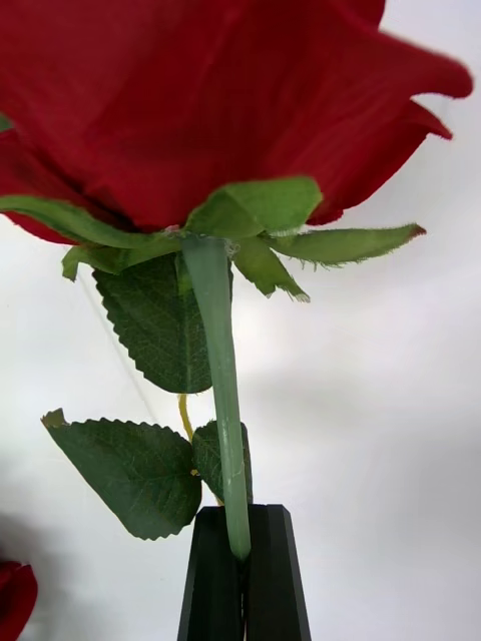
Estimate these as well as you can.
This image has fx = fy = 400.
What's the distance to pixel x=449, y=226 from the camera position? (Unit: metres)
0.163
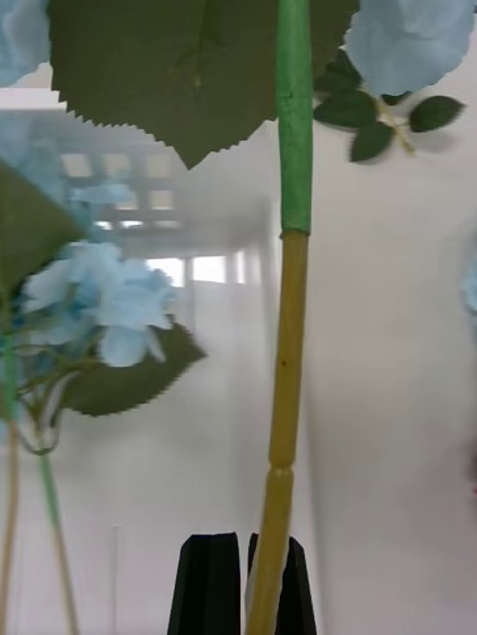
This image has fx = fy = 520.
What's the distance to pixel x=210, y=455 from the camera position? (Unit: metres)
0.344
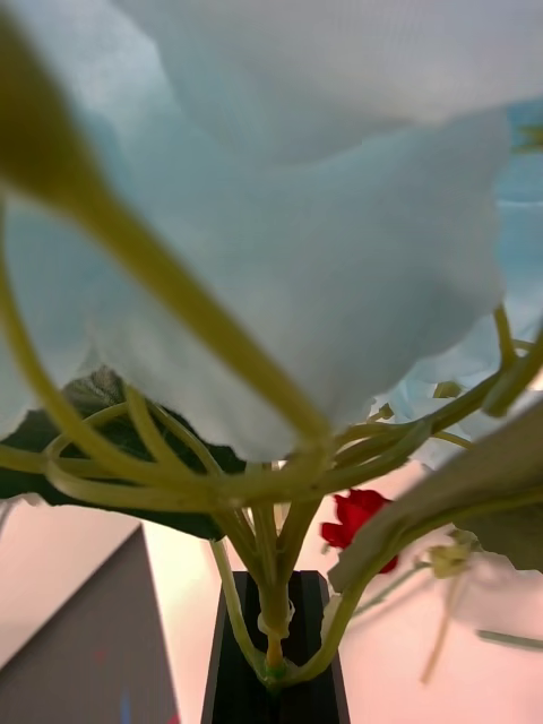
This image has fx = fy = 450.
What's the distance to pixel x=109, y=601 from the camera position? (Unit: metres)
2.253
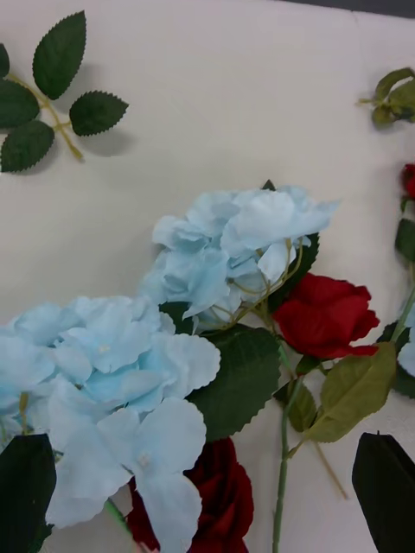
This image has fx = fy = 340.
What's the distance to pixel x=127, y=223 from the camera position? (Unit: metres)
0.265
